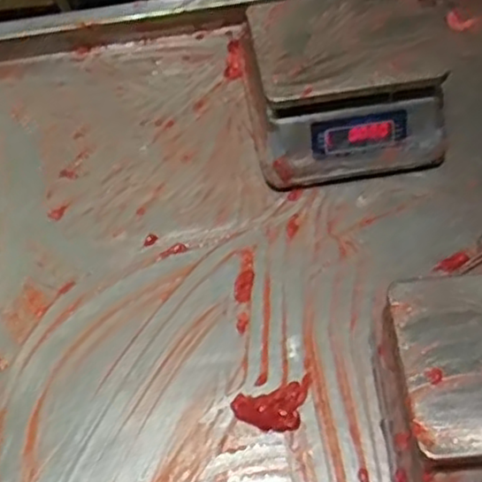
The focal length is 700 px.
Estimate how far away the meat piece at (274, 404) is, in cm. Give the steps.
Endpoints: (230, 408), (309, 388)
Actual size ≈ 8.6 cm
Size in the image = √((309 − 230)² + (408 − 388)²) = 81 px
Depth = focal length × actual size ÷ size in the image = 700 × 8.6 ÷ 81 = 74.3 cm
